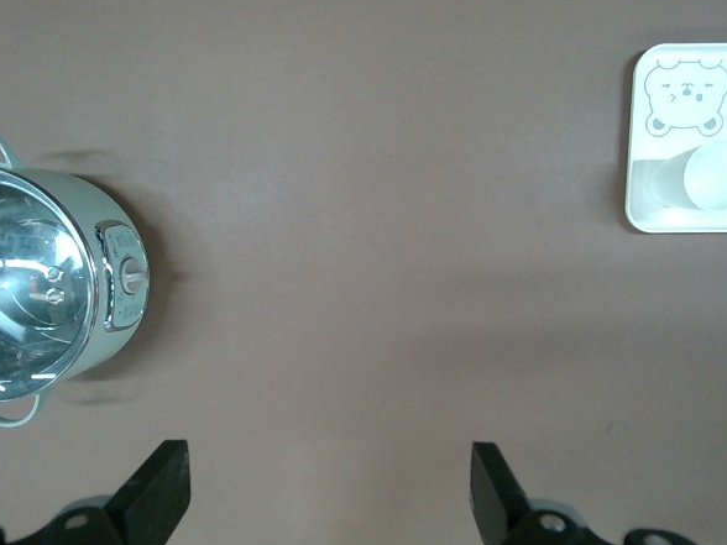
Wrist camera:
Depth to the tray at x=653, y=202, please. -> The depth of the tray at x=653, y=202 is 591 mm.
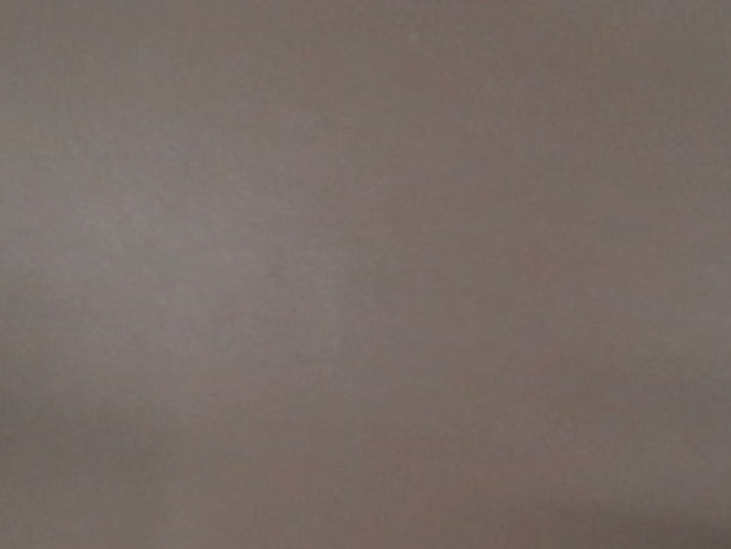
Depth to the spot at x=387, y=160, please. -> The depth of the spot at x=387, y=160 is 478 mm.
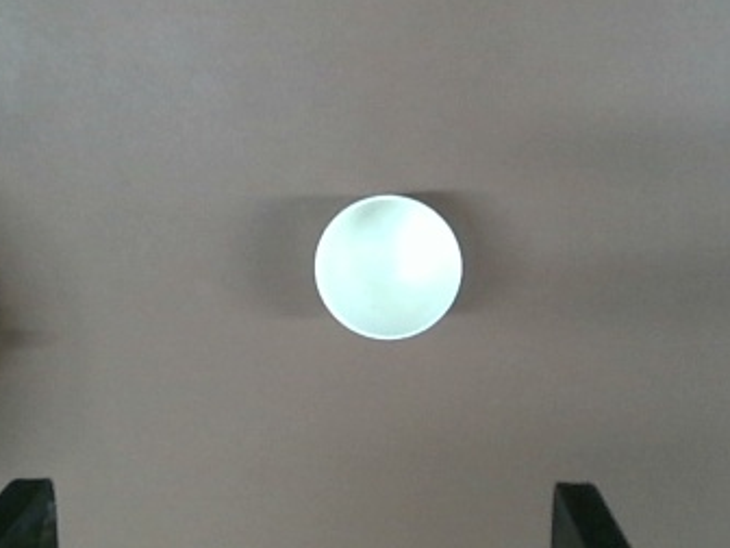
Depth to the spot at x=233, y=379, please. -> The depth of the spot at x=233, y=379 is 546 mm.
